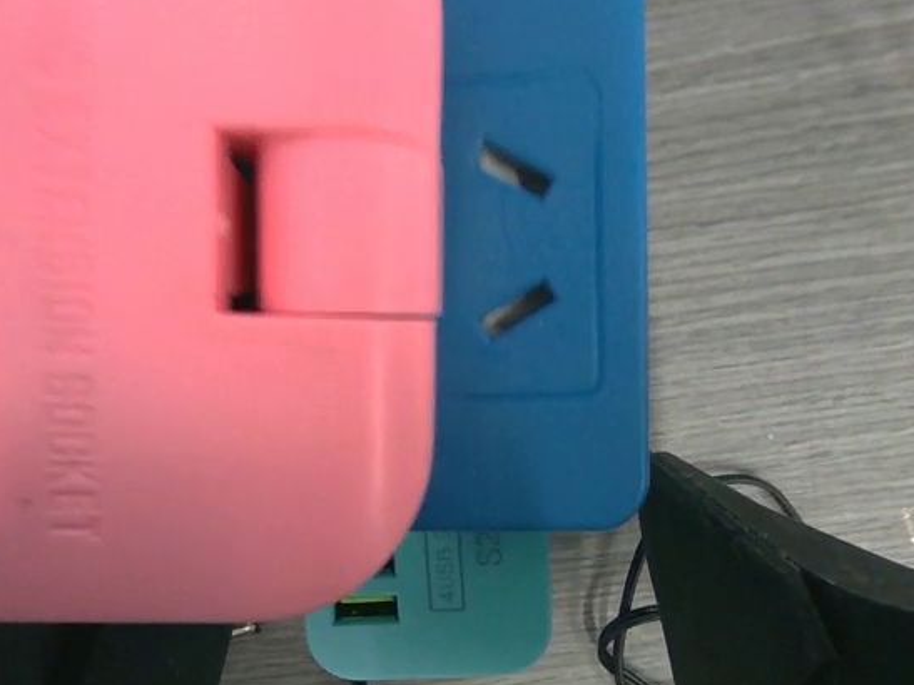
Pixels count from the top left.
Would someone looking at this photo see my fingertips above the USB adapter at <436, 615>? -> yes
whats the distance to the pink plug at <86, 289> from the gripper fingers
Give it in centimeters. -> 10.0
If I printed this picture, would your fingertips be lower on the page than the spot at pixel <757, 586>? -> no
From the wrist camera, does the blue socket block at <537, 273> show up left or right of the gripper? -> right
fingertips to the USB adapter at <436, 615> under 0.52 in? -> no
